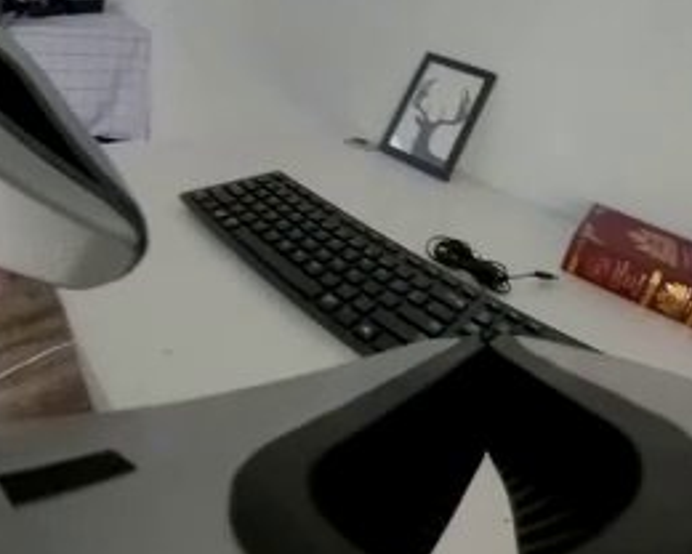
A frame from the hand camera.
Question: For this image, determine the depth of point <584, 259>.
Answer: 41.3 centimetres

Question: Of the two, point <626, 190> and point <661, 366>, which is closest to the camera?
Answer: point <661, 366>

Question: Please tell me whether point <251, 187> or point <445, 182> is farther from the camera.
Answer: point <445, 182>

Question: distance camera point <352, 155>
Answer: 64.6 centimetres

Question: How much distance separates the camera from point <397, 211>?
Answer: 50.4 centimetres

